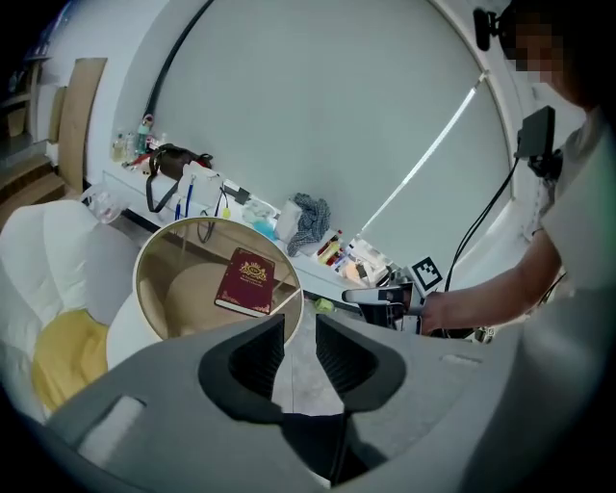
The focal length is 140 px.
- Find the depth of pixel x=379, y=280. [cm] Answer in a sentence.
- Relative to the camera, pixel x=379, y=280 sits at a depth of 124.6 cm.
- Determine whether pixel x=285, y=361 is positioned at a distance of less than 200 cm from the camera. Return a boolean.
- True
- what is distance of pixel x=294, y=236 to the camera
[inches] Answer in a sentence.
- Measured from the camera, pixel x=294, y=236 is 34.0 in away.
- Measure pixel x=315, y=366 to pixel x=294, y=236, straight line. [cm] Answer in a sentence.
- Going straight from pixel x=315, y=366 to pixel x=294, y=236 covers 88.0 cm.
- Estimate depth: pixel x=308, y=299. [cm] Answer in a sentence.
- The estimated depth of pixel x=308, y=299 from the camera is 125.0 cm.
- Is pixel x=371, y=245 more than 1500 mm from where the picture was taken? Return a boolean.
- False
